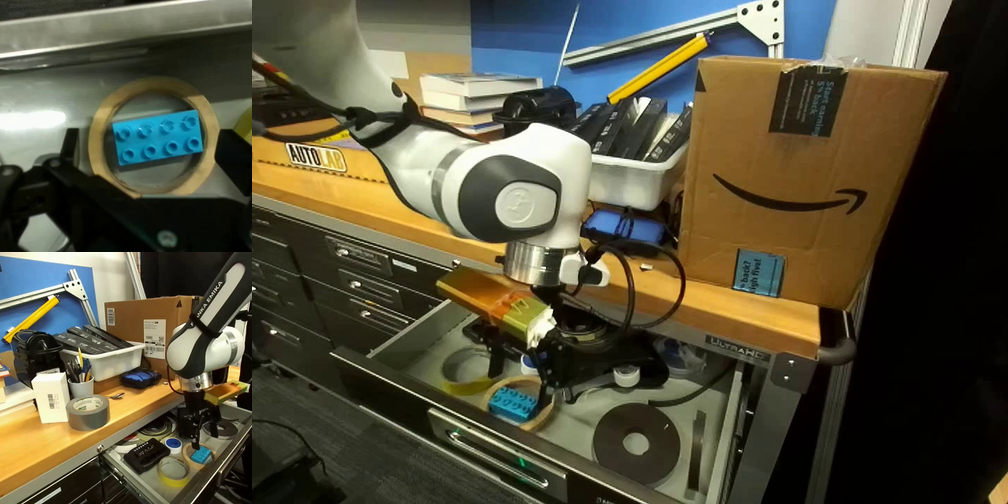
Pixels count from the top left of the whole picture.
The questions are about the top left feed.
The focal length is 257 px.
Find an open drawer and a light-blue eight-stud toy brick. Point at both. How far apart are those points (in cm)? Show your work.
Open drawer: at (87, 35), depth ≈ 16.2 cm
Light-blue eight-stud toy brick: at (159, 136), depth ≈ 22.6 cm
Gap across the image ≈ 8.9 cm
Depth gap = 22.6 − 16.2 = 6.4 cm
Total distance = √(gap across the image² + depth gap²) = √(8.9² + 6.4²) = 11.0 cm
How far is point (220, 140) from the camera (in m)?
0.158
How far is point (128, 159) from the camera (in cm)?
22.7
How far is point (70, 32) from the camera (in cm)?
16.1
